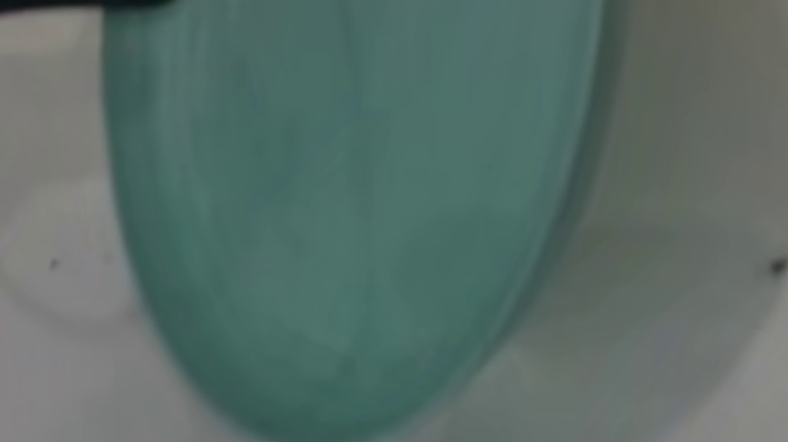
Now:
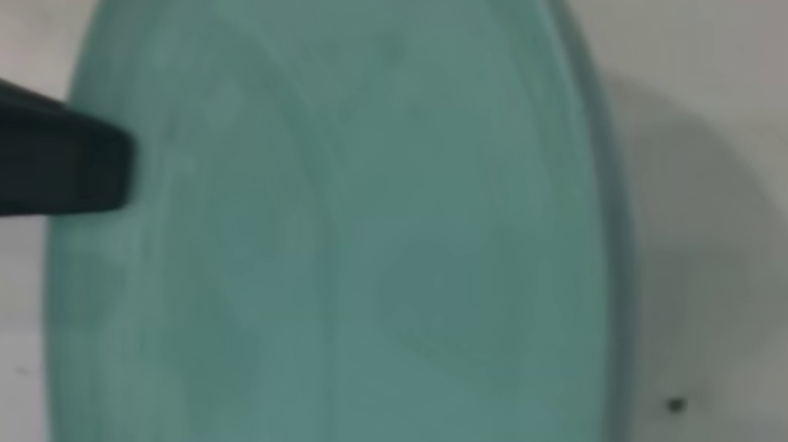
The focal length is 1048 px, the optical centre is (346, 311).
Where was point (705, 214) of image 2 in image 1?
out of view
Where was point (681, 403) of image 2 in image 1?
[781, 265]
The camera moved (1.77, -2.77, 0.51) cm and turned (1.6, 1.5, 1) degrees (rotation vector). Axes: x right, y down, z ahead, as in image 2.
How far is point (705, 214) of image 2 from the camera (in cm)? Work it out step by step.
In image 1: out of view, so can't triangulate
Estimated depth ≈ 26.0 cm
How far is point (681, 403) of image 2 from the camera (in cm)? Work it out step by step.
In image 1: (781, 265)
Lens distortion: small
Corrected for the turn = (781, 265) rotated by (-1.6, -1.5, -1) degrees = (748, 287)
Parallax in y = 287 − 403 = -116 px
Pixels from centre = 287 − 311 = -24 px
Depth = (focal length × move down − pixels from centre × move ahead) ÷ parallax = (1048 × (-2.77) − (-24) × 0.51) ÷ (-116) = (-2902.96 − (-12.24)) ÷ (-116) = -2890.72 ÷ (-116) = 24.9 cm
